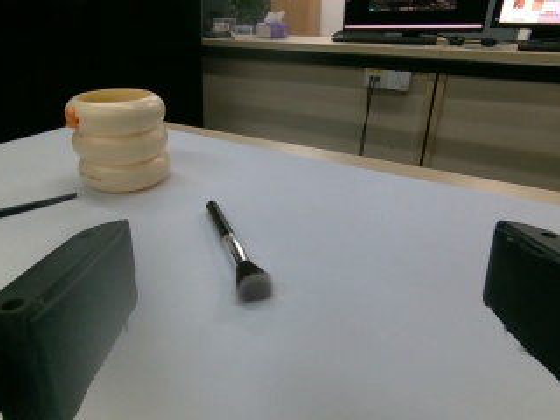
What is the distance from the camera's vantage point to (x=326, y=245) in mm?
330

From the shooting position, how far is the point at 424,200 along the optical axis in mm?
411

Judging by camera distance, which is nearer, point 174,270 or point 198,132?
point 174,270

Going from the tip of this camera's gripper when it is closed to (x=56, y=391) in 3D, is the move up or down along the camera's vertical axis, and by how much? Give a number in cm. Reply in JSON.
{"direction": "down", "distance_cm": 2.4}

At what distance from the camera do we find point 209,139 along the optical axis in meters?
0.603

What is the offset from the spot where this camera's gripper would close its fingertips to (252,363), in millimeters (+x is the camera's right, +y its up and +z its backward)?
(-23, -82, -106)

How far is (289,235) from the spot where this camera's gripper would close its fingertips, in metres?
0.234

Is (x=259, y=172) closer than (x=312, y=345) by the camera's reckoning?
No

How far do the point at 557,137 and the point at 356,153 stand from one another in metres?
0.701

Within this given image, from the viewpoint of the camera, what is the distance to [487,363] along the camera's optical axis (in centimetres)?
21.9

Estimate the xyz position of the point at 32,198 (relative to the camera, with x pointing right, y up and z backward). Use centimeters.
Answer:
(-26.8, 1.2, -40.5)

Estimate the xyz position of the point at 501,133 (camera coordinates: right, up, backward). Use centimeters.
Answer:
(79.6, 27.4, -136.8)

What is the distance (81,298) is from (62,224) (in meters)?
0.334

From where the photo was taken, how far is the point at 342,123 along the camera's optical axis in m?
1.592

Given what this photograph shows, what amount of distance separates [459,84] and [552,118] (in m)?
0.318

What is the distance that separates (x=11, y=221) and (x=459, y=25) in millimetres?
1746

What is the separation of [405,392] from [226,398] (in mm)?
95

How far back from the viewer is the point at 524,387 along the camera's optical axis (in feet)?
0.671

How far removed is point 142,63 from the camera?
3.942ft

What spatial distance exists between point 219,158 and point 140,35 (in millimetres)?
879

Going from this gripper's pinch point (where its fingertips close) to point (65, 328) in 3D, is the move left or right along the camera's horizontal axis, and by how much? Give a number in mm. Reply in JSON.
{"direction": "left", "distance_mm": 44}

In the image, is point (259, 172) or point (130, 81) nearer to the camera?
point (259, 172)

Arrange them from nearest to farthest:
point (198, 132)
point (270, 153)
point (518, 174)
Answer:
point (270, 153) < point (198, 132) < point (518, 174)

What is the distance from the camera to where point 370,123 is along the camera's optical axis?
60.79 inches

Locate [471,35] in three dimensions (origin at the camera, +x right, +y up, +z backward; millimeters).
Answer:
(790, 719, -1563)

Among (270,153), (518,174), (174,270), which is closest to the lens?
(174,270)

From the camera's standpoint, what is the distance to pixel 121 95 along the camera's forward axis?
1.462 ft
